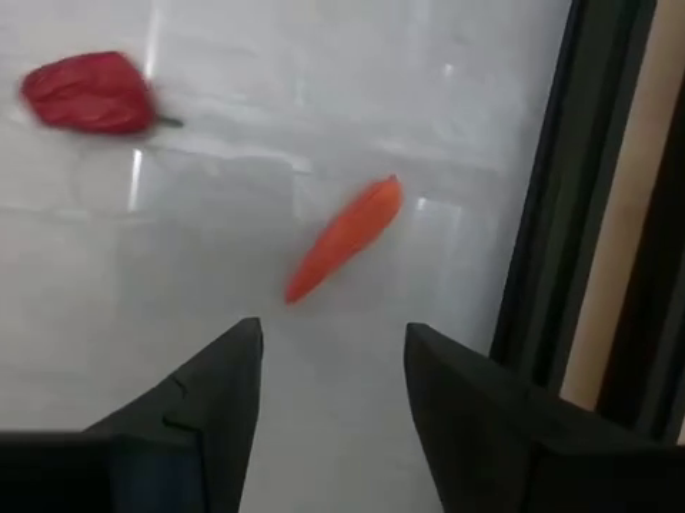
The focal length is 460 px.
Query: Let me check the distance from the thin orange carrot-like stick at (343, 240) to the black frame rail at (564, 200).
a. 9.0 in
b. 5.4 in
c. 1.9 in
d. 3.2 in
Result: d.
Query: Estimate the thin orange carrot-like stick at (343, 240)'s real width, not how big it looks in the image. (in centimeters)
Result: 1.5 cm
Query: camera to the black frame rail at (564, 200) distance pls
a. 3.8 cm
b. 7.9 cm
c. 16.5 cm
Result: c.
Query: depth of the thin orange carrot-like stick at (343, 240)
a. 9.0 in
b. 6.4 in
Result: b.
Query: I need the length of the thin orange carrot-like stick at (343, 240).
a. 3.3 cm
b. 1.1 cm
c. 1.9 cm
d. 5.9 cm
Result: d.
